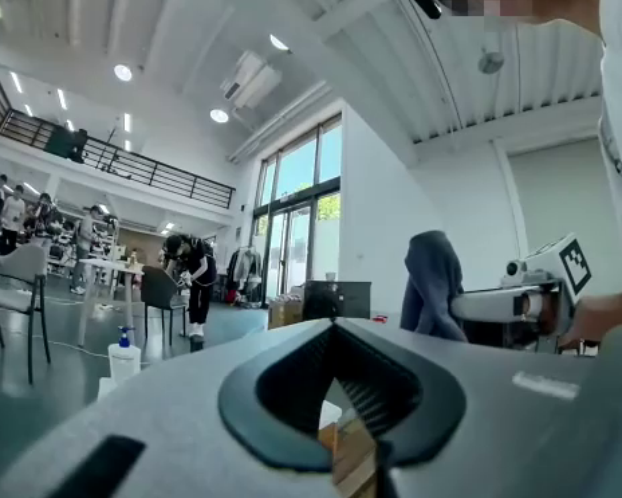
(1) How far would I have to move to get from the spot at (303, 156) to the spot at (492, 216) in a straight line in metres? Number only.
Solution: 4.26
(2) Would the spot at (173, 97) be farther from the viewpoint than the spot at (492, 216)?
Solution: yes
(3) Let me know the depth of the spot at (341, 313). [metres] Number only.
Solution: 1.92
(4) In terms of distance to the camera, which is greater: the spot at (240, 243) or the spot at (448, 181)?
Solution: spot at (240, 243)
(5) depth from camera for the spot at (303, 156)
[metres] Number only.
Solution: 4.73
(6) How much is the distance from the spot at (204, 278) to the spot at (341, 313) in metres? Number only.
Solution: 1.66
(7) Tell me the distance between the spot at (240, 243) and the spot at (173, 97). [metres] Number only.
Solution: 5.24
